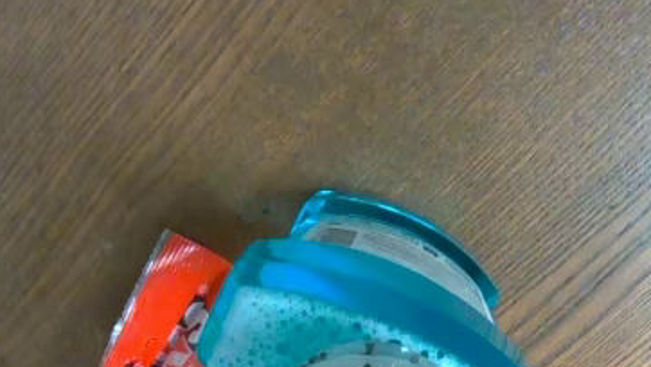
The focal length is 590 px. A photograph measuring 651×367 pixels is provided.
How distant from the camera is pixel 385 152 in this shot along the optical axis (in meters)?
0.23

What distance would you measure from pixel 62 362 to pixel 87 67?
13.2cm

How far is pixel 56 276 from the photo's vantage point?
25.9 cm

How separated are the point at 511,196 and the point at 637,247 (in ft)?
0.17

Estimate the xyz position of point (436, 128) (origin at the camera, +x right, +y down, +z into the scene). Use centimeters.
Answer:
(4.3, -2.1, 22.7)

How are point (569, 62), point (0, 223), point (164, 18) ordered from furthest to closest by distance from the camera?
point (0, 223)
point (164, 18)
point (569, 62)

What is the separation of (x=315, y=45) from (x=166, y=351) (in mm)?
133

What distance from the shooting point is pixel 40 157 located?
0.831ft

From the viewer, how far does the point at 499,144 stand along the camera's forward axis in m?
0.22

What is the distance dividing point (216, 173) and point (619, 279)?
16.6 centimetres

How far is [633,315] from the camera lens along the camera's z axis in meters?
0.22

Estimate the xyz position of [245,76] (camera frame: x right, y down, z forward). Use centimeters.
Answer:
(-3.1, -4.2, 23.6)

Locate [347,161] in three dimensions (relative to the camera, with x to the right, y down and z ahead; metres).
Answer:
(0.009, -0.009, 0.234)

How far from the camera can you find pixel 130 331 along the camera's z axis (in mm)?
225

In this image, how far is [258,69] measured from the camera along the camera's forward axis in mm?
235

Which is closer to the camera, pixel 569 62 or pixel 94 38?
pixel 569 62

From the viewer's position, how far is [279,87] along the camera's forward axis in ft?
0.77

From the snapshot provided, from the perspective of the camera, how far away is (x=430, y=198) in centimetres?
23.0

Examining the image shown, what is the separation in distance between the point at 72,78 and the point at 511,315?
0.671ft

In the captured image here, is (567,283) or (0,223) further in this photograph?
(0,223)

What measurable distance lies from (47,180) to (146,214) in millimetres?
46

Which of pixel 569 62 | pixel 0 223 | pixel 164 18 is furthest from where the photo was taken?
pixel 0 223

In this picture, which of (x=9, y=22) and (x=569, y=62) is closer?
(x=569, y=62)
